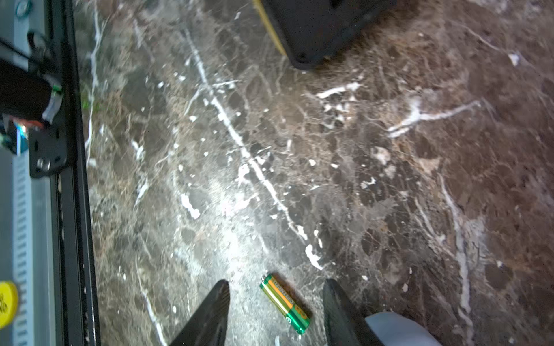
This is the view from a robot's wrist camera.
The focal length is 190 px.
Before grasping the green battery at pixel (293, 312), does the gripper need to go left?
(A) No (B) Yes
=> A
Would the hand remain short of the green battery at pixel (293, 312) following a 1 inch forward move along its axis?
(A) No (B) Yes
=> B
